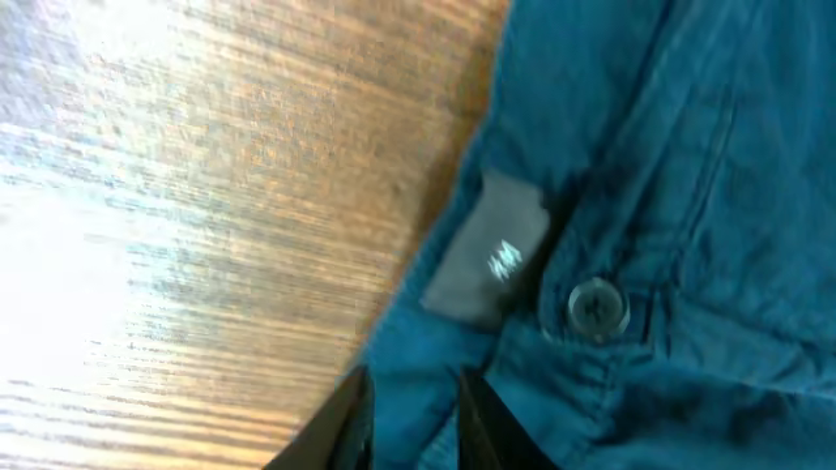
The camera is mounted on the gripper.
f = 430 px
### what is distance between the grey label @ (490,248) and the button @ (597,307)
1.6 inches.

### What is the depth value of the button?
5.1 inches.

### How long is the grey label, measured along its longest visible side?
1.7 inches.

